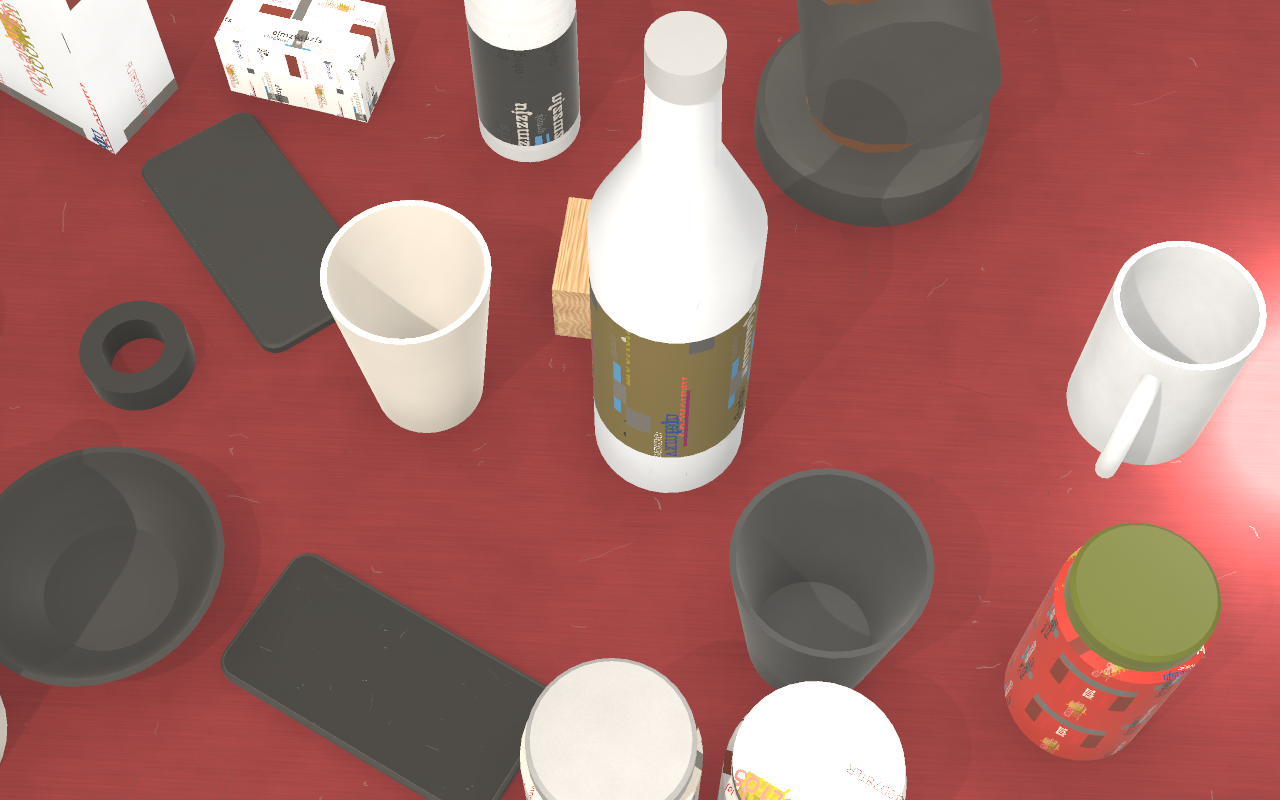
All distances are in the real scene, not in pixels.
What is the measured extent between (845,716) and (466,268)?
0.29m

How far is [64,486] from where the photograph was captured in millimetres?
846

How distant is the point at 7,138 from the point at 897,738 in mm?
606

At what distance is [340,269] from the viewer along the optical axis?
0.82 m

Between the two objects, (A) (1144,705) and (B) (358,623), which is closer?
(A) (1144,705)

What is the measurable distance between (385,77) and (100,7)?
166 millimetres

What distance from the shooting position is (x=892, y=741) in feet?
2.31

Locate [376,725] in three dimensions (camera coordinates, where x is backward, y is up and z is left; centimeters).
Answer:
(-80.5, -15.2, 12.3)

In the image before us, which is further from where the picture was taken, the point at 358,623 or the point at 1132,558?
the point at 358,623

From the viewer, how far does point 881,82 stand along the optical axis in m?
0.85

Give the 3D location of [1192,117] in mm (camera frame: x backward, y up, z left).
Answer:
(-986, 161, -315)

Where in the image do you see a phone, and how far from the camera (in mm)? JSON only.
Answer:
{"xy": [249, 226], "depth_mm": 937}

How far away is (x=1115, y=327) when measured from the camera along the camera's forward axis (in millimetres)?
812

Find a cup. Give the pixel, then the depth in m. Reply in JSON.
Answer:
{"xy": [413, 295], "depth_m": 0.876}

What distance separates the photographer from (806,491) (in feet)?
2.56

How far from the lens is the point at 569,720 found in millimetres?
667

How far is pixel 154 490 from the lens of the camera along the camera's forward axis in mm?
850

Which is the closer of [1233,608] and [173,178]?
[1233,608]

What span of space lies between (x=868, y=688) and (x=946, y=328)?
20.7 cm
